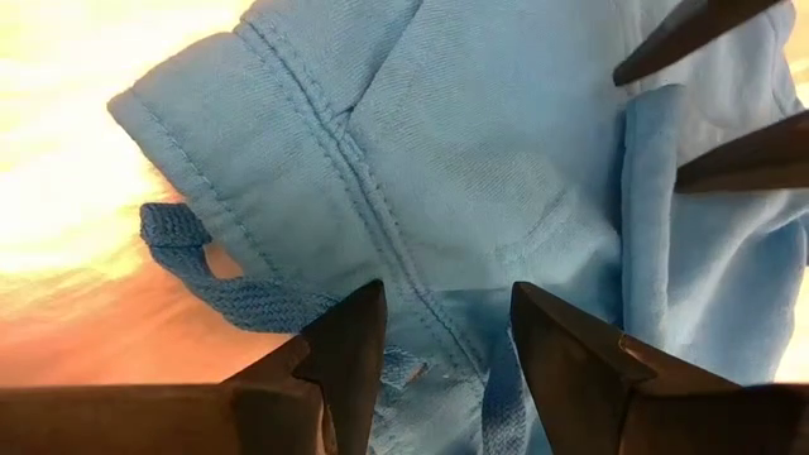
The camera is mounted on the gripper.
Figure out whether the blue cloth at (400, 140) lies left or right of the hand. Answer: left
Hey, is the drawstring at (266, 305) within 0.02 metres of your fingertips right now? Answer: no
wrist camera vertical offset from the gripper's centerline to the blue cloth at (400, 140)
I need it in m. Positive means up. Answer: 0.041
